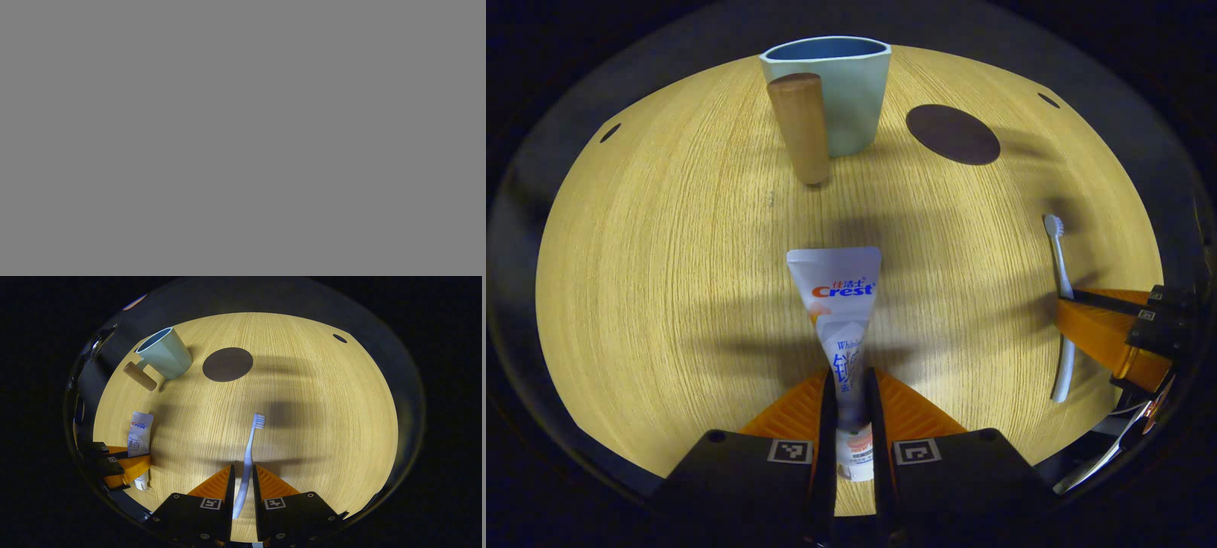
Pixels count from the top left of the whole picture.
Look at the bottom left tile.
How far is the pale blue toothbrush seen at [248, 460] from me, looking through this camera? 13.8 cm
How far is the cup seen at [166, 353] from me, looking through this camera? 13.0 cm
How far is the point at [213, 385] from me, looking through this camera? 17.6 cm
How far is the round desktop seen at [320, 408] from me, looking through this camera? 14.8 cm
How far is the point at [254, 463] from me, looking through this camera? 13.8 cm
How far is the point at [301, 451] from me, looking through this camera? 13.5 cm
